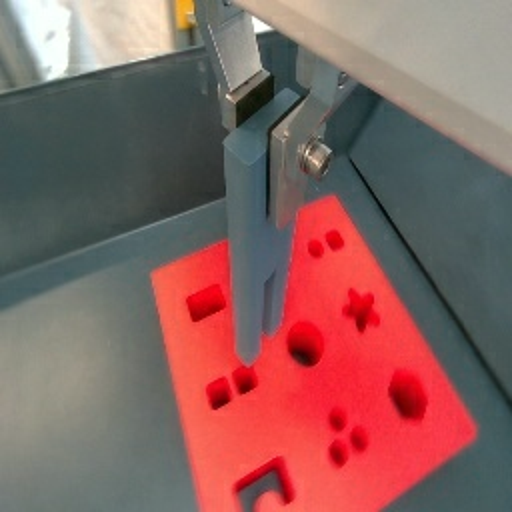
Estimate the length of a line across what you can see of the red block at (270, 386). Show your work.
True size: about 23.0 cm
Endpoints: (182, 424), (415, 327)
Size in pixels = sqrt((415 - 182)^2 + (424 - 327)^2) = 252 px
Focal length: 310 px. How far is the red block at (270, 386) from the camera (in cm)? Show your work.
Distance from the camera = focal length * true size / size in pixels = 310 * 23.0 / 252 = 28.3 cm
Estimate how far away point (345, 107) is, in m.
0.443
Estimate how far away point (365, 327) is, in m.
0.324
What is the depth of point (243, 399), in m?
0.271
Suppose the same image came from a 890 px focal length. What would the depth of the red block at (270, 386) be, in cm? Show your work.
Distance from the camera = focal length * true size / size in pixels = 890 * 23.0 / 252 = 81.2 cm
